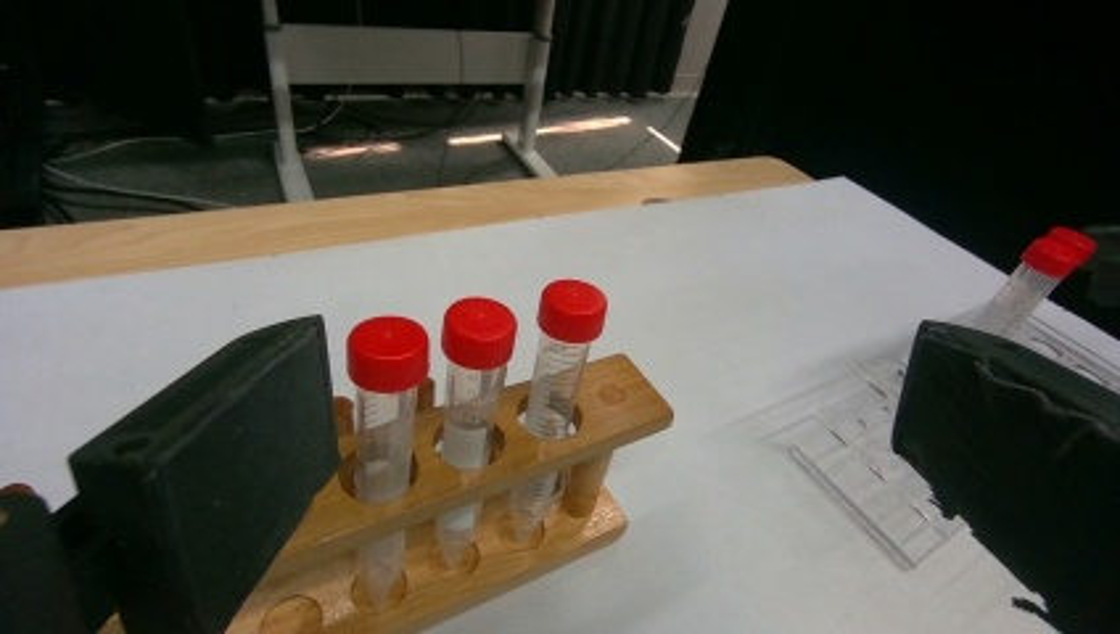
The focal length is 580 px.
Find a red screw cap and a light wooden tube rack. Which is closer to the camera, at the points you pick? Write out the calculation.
Red screw cap: at (574, 302), depth ≈ 17.6 cm
Light wooden tube rack: at (305, 600), depth ≈ 20.6 cm
Comparison: 17.6 < 20.6
Closer: red screw cap
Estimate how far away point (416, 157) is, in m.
1.83
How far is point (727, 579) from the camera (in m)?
0.26
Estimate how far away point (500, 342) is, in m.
0.16
